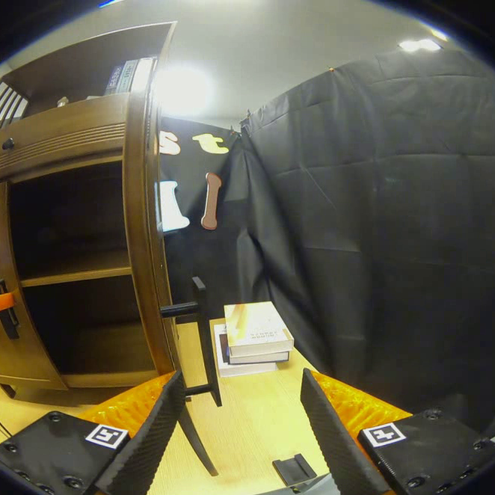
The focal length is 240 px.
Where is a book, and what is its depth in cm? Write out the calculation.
Position in the image: (259, 335)
Opposite edges: (227, 334), (287, 328)
Span in the image = sqrt((287 - 227)^2 + (334 - 328)^2) = 60 px
Actual span ≈ 16.7 cm
Depth = focal length * actual span / span in the image = 240 * 16.7 / 60 = 66.8 cm
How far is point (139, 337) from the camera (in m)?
0.613
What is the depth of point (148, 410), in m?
0.089
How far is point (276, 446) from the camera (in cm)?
35.4
